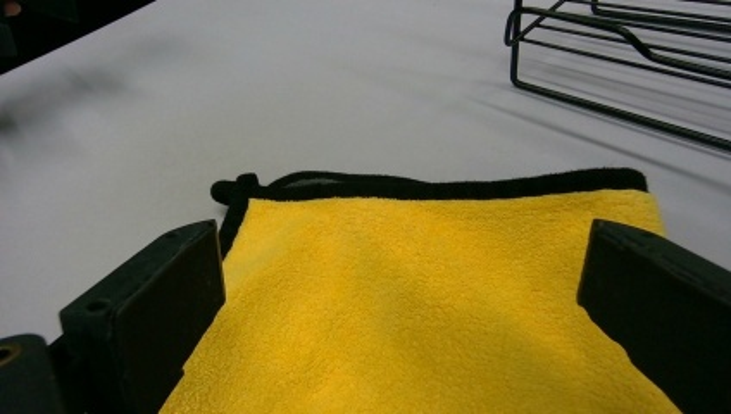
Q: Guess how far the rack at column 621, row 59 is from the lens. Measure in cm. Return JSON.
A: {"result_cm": 24.3}
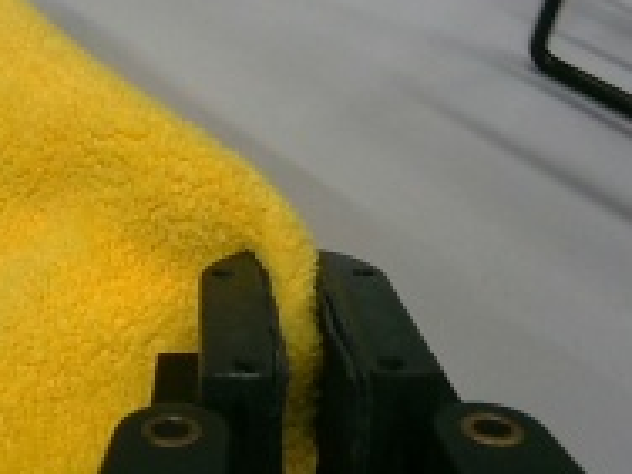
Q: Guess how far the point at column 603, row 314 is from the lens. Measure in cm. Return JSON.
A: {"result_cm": 15.1}
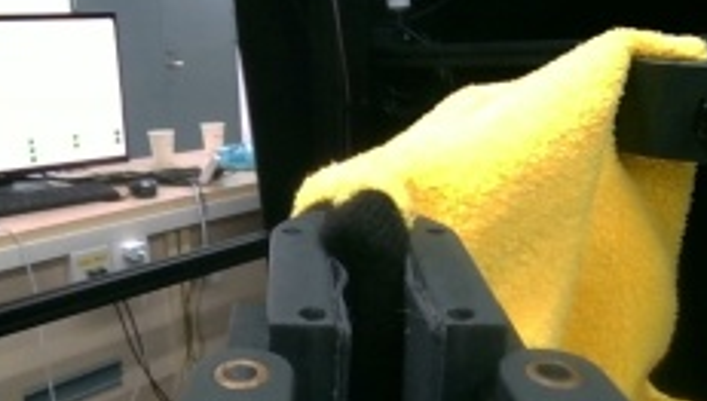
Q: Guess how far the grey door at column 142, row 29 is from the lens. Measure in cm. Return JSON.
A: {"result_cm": 463.9}
